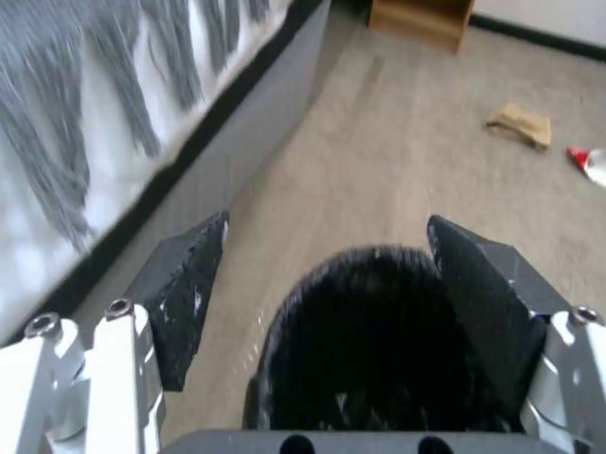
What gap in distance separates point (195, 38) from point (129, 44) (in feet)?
0.261

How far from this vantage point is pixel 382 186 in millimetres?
814

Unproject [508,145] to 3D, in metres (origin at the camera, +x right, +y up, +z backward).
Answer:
(0.644, 0.197, -0.970)

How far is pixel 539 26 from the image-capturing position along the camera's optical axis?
140.6 centimetres

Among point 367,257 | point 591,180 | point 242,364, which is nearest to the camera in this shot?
point 367,257

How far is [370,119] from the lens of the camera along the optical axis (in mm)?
980

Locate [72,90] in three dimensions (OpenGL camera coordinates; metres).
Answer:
(-0.169, 0.075, -0.220)

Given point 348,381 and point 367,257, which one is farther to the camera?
point 348,381

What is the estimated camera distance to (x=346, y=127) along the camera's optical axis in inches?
37.29

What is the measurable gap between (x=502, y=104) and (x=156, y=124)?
47.71 inches

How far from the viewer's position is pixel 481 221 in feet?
2.554

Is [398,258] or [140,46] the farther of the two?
[398,258]

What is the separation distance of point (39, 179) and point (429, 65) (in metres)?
1.306

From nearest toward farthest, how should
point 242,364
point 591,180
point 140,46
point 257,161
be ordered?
1. point 140,46
2. point 242,364
3. point 257,161
4. point 591,180

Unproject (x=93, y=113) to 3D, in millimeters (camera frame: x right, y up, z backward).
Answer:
(-165, 67, -238)

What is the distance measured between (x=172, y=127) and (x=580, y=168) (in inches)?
45.74

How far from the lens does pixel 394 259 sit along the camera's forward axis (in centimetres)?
33.9

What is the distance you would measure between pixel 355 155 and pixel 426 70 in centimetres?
55.0

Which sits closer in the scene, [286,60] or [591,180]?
[286,60]

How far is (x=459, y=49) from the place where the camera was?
1.332m

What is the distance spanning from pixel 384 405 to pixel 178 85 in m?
0.410

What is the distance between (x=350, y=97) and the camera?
1045 millimetres

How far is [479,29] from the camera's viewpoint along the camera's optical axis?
148.2 cm
